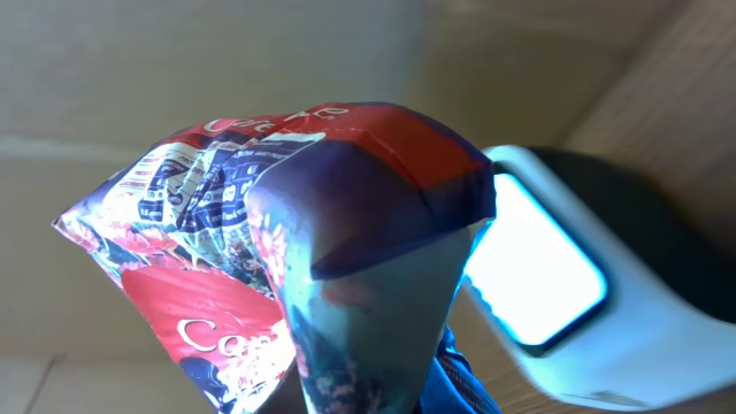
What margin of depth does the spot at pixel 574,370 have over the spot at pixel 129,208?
6.5 centimeters

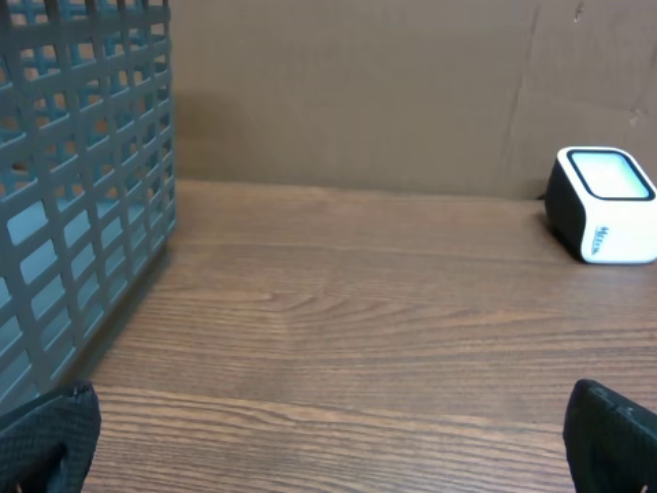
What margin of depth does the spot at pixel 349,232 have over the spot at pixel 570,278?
7.4 centimeters

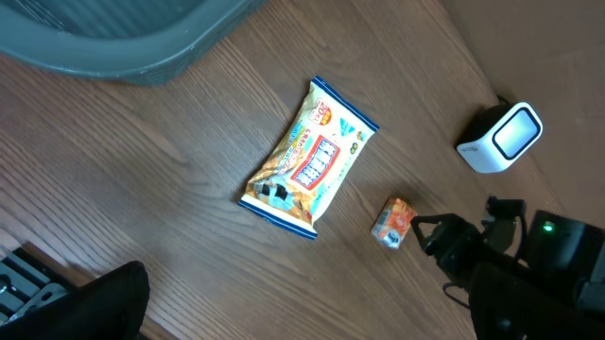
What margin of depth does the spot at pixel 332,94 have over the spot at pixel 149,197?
6.2 centimeters

